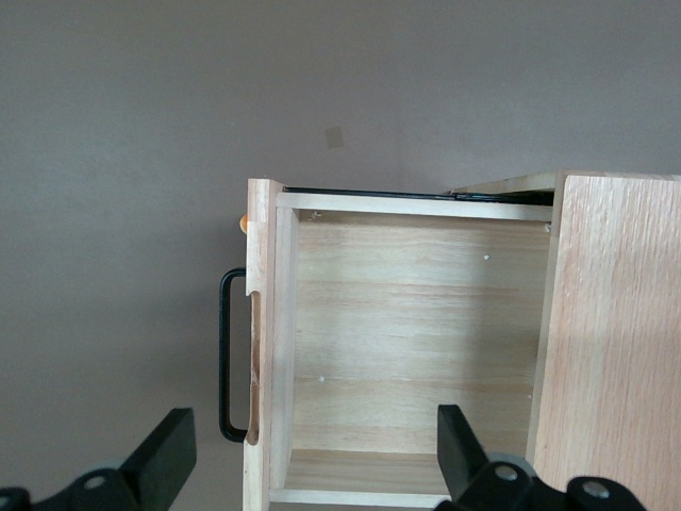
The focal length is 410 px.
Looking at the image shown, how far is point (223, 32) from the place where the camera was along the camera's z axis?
593 millimetres

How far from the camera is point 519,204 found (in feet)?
1.182

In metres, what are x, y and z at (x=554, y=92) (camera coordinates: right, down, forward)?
(0.313, -0.252, 0.608)

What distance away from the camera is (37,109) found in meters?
0.603

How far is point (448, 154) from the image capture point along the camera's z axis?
2.028 ft

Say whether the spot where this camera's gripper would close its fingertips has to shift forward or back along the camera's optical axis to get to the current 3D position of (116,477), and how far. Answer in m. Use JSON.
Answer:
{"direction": "back", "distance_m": 0.061}

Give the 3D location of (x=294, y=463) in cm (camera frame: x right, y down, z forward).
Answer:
(-5.2, 21.0, 42.9)

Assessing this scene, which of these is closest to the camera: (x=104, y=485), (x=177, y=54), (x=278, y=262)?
(x=104, y=485)

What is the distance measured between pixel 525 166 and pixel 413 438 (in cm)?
42.6

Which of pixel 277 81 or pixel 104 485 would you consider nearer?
pixel 104 485

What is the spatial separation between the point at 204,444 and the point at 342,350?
37.9 cm

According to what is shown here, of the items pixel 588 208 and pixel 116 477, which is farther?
pixel 588 208

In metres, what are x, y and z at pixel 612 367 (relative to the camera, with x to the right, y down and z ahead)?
(0.206, 0.081, 0.315)

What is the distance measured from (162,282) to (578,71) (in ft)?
2.299

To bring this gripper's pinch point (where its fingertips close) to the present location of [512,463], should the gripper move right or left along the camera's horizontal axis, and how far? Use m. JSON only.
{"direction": "right", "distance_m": 0.059}

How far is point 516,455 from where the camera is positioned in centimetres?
45.3

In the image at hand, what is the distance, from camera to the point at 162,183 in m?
0.618

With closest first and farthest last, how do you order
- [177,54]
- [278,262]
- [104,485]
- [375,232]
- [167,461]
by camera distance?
[104,485] → [167,461] → [278,262] → [375,232] → [177,54]

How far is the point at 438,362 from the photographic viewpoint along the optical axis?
1.445ft

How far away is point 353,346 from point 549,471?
204 millimetres

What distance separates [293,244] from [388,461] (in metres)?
0.256

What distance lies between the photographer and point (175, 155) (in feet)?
2.011

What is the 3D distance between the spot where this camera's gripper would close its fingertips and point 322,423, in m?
0.311

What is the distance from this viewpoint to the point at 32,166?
61.3 cm

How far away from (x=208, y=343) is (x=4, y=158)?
0.407 m

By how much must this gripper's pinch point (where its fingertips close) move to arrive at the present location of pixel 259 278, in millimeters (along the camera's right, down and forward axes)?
(-54, -39, 161)
